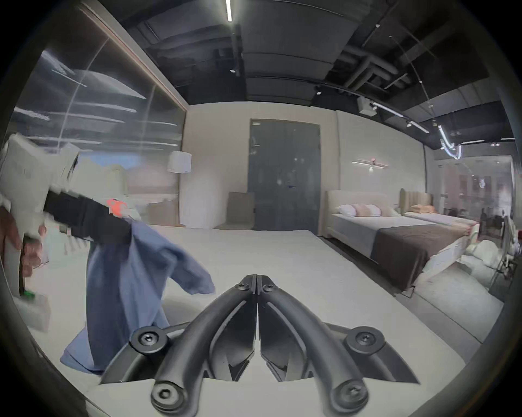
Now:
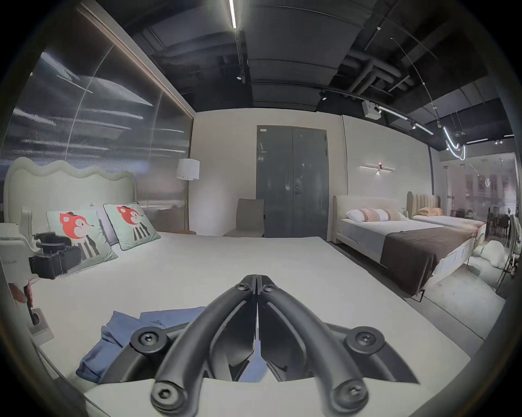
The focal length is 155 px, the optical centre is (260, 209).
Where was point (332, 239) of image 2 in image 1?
[323, 234]
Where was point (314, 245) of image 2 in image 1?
[306, 239]
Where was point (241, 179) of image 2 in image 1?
[232, 173]
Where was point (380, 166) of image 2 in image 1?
[373, 162]
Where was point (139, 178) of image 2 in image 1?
[130, 171]
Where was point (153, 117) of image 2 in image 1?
[145, 110]
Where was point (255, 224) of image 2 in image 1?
[245, 217]
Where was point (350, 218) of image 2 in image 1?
[342, 212]
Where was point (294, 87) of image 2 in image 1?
[288, 81]
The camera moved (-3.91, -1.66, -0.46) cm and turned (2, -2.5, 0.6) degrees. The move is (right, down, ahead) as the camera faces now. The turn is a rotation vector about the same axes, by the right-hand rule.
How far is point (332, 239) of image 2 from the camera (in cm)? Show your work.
In image 1: (323, 234)
Lens distortion: too large to triangulate
Depth ≈ 287.7 cm
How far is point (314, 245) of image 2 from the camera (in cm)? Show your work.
In image 1: (306, 239)
Lens distortion: small
Without the rotation = (306, 239) rotated by (-2, 2.5, -0.6) degrees = (314, 245)
Shift in x = 314 − 314 = 0 px, too small to triangulate
Depth ≈ 111.8 cm
